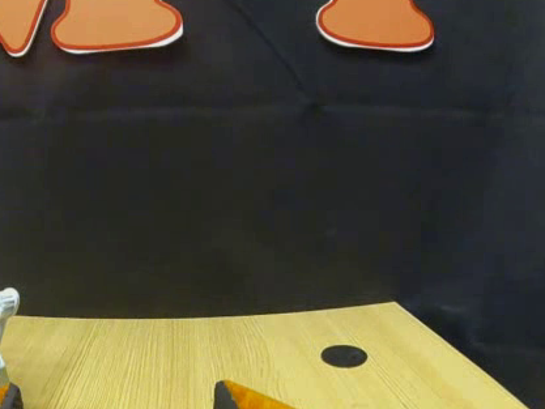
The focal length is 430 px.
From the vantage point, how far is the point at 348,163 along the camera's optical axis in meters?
0.529

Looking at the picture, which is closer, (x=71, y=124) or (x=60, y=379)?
(x=60, y=379)

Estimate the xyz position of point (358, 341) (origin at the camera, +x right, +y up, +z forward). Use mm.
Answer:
(122, -190, 504)

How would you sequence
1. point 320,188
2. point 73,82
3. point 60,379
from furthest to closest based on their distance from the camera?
1. point 320,188
2. point 73,82
3. point 60,379

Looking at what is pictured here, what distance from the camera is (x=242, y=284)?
0.559 metres

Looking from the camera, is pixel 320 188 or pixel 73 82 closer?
pixel 73 82

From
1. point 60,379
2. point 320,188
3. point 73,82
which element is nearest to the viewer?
point 60,379

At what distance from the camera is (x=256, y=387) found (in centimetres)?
39.7

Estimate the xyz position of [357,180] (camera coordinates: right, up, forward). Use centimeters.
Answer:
(11.3, 3.4, 53.8)

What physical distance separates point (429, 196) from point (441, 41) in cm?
23.6

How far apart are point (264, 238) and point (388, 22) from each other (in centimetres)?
35.8

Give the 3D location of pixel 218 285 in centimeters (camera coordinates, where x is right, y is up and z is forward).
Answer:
(-6.9, -12.3, 55.3)

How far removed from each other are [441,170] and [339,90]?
0.629 feet

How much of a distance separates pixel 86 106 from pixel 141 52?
100 mm

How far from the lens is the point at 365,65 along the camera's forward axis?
49.4 cm

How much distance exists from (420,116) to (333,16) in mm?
179

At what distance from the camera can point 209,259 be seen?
538 millimetres

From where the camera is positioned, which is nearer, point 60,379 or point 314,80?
point 60,379

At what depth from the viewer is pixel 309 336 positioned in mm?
516

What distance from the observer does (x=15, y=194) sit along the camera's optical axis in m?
0.462

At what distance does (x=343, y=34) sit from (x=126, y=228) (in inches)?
15.44

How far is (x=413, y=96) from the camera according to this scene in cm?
51.5

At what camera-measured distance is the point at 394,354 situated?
1.534ft
